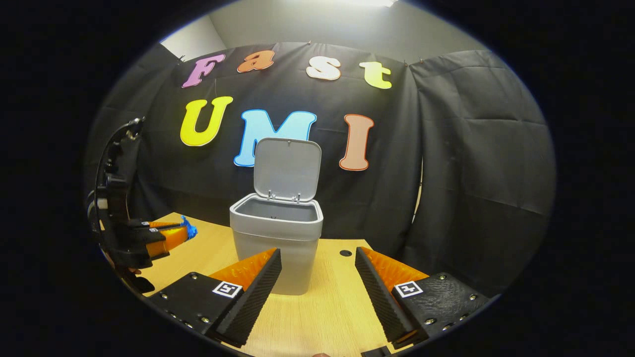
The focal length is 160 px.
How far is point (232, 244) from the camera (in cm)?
53.2
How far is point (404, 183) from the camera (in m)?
0.735
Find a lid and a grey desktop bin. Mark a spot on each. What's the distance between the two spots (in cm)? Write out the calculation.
Lid: pixel (287, 160), depth ≈ 44.5 cm
Grey desktop bin: pixel (285, 194), depth ≈ 47.8 cm
Gap across the image ≈ 11.4 cm
Depth gap = 47.8 - 44.5 = 3.3 cm
Straight-line distance = sqrt(gap across the image^2 + depth gap^2) = sqrt(11.4^2 + 3.3^2) = 11.9 cm
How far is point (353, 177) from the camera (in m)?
0.749
